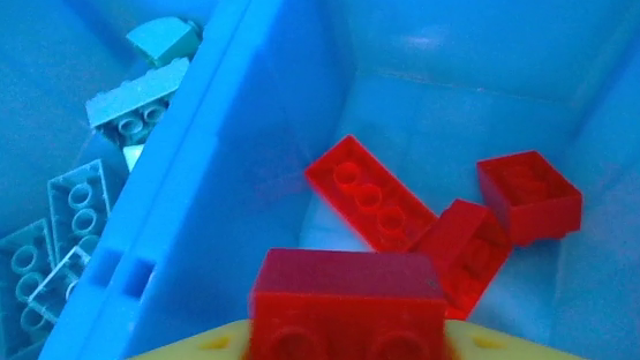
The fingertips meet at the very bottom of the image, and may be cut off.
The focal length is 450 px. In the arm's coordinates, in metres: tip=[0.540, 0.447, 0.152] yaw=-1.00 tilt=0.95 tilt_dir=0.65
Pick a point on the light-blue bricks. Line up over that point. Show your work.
Light-blue bricks: at (77, 211)
Going straight down, the gripper lands at: (349, 343)
Gap right in the image ≈ -0.157 m
Gap up in the image ≈ 0.083 m
Image right, in the arm's axes = (cos(yaw), sin(yaw)) = (cos(-1.00), sin(-1.00)) = (0.540, -0.841)
Image up, in the arm's axes = (-sin(yaw), cos(yaw)) = (0.841, 0.540)
Move = gap right × image right + gap up × image up = -0.157 × (0.540, -0.841) + 0.083 × (0.841, 0.540) = (-0.015, 0.177) m
Goal = tip + move = (0.540, 0.447) + (-0.015, 0.177) = (0.525, 0.624) m
Length of the move = √((-0.015)² + 0.177²) = 0.178 m
Lined up before moving (within 0.02 m)? 0.178 ≥ 0.02, so no
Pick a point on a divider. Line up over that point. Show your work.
Divider: at (220, 125)
Going straight down, the gripper lands at: (349, 343)
Gap right in the image ≈ -0.042 m
Gap up in the image ≈ 0.068 m
Image right, in the arm's axes = (cos(yaw), sin(yaw)) = (cos(-1.00), sin(-1.00)) = (0.540, -0.841)
Image up, in the arm's axes = (-sin(yaw), cos(yaw)) = (0.841, 0.540)
Move = gap right × image right + gap up × image up = -0.042 × (0.540, -0.841) + 0.068 × (0.841, 0.540) = (0.035, 0.072) m
Goal = tip + move = (0.540, 0.447) + (0.035, 0.072) = (0.575, 0.519) m
Length of the move = √(0.035² + 0.072²) = 0.080 m
Lined up before moving (within 0.02 m)? 0.080 ≥ 0.02, so no
